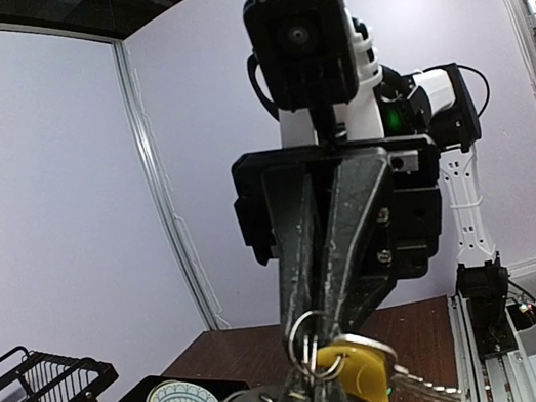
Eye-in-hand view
Relative to the jaws, the side-to-side position of the yellow tag located at column 363, row 376 is 0.014 m to the right.
